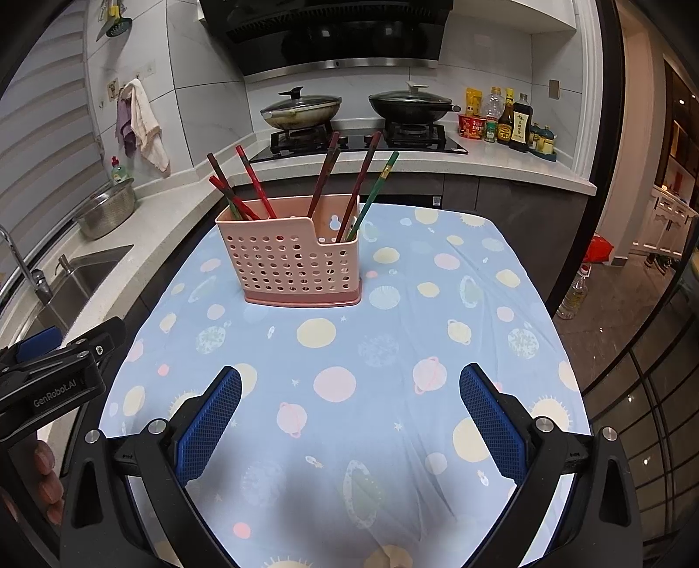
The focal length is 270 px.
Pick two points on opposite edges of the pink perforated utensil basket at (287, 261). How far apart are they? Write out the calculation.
Real size ≈ 15.8 cm
Edge pixels: (285, 197), (292, 307)
Size in pixels = sqrt((292 - 285)^2 + (307 - 197)^2) = 110 px
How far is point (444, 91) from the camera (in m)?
0.957
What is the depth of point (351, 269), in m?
0.352
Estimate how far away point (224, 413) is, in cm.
9.3
